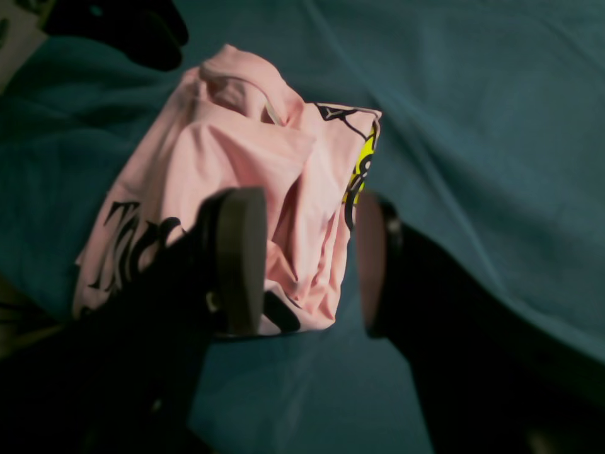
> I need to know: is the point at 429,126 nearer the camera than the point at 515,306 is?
no
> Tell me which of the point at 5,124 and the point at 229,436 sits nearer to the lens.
the point at 229,436
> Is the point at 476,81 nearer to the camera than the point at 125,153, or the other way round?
the point at 476,81
